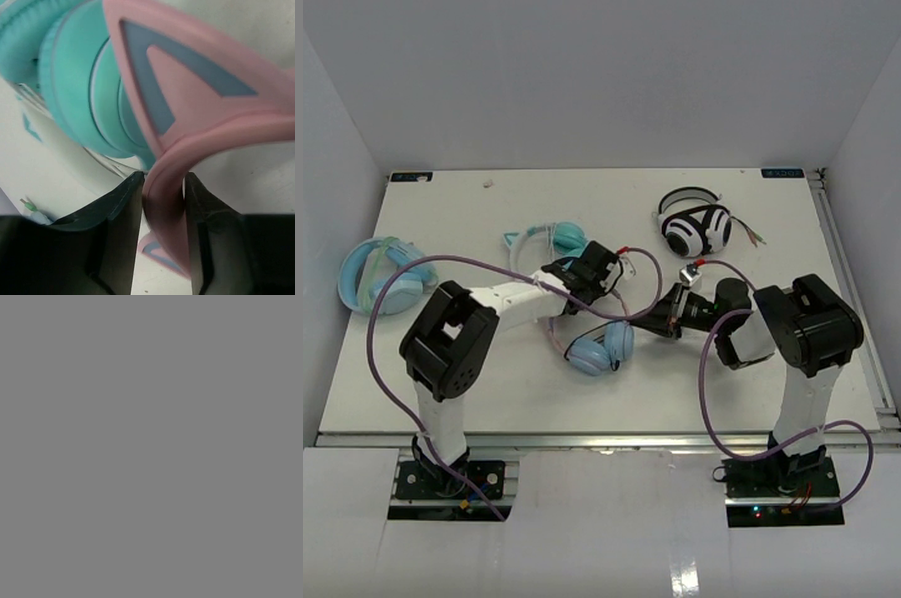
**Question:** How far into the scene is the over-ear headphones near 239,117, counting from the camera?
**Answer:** 78 millimetres

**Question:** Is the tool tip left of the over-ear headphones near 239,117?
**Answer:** yes

